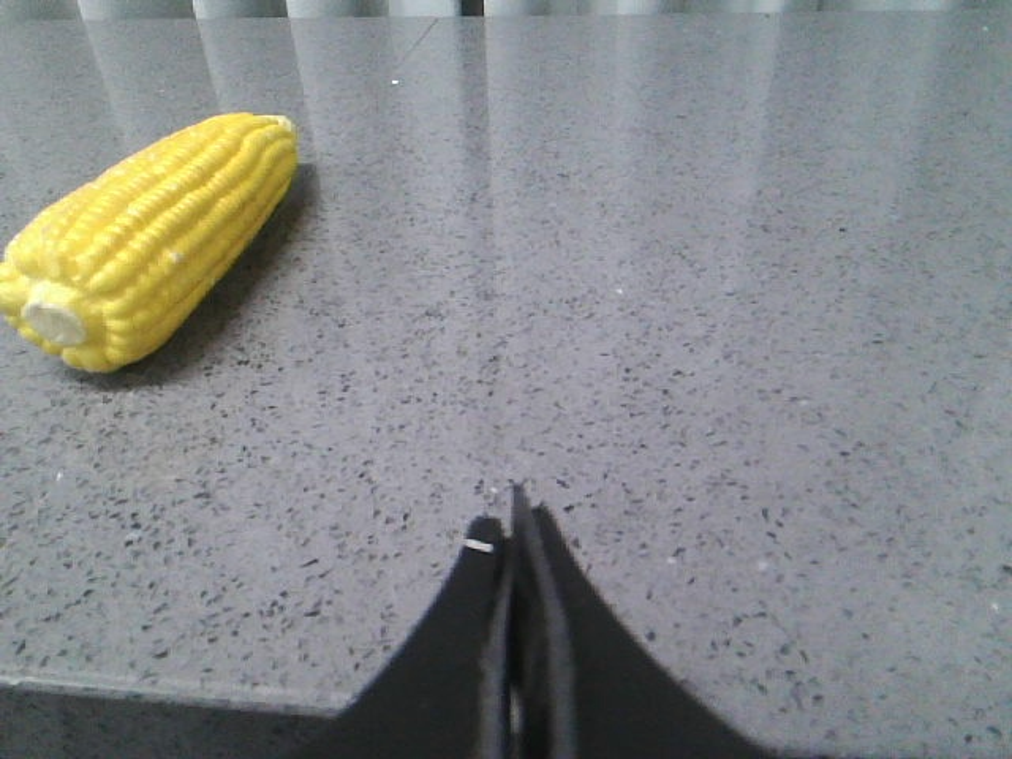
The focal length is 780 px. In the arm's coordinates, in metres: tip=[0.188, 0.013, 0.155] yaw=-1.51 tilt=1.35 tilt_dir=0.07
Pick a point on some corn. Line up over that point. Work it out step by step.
Corn: pixel (114, 264)
Going straight down, the gripper lands at: (536, 751)
Error right in the picture ≈ -0.113 m
Error up in the picture ≈ 0.119 m
Picture right, in the arm's axes = (cos(yaw), sin(yaw)) = (cos(-1.51), sin(-1.51)) = (0.061, -0.998)
Picture up, in the arm's axes = (-sin(yaw), cos(yaw)) = (0.998, 0.061)
Move = error right × picture right + error up × picture up = -0.113 × (0.061, -0.998) + 0.119 × (0.998, 0.061) = (0.112, 0.120) m
Goal = tip + move = (0.188, 0.013) + (0.112, 0.120) = (0.300, 0.133) m
Distance to move = √(0.112² + 0.120²) = 0.164 m
Lined up before moving (within 0.02 m)? 0.164 ≥ 0.02, so no
